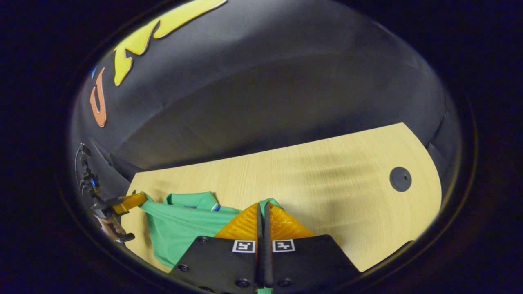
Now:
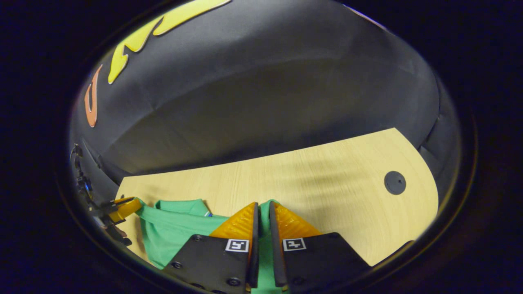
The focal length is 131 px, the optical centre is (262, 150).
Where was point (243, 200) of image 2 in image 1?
[250, 193]
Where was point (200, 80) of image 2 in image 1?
[206, 79]
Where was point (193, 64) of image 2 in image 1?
[197, 65]
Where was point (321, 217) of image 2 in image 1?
[325, 211]
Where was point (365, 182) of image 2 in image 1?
[370, 177]
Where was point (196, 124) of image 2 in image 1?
[205, 120]
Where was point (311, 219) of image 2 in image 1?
[314, 213]
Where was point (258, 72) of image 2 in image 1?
[261, 69]
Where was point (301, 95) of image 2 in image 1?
[305, 90]
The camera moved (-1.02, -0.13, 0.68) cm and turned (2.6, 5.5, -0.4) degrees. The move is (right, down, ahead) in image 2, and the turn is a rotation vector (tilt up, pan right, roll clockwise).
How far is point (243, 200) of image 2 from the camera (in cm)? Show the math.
Same point in image 1: (250, 193)
Lens distortion: too large to triangulate
Depth: about 19.9 cm
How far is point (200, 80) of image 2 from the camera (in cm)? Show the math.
Same point in image 1: (206, 79)
Lens distortion: too large to triangulate
Depth: about 14.7 cm
